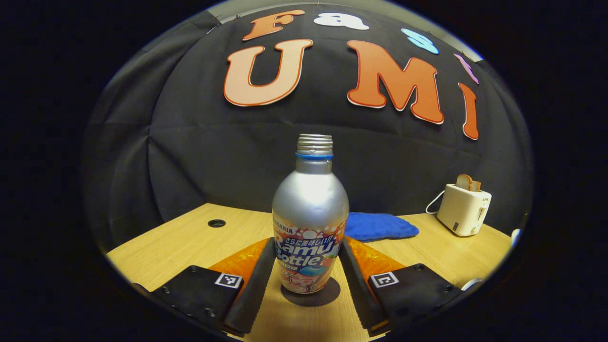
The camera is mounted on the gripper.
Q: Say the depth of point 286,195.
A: 9.5 cm.
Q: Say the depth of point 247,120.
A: 36.3 cm.
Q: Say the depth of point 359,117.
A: 36.2 cm.
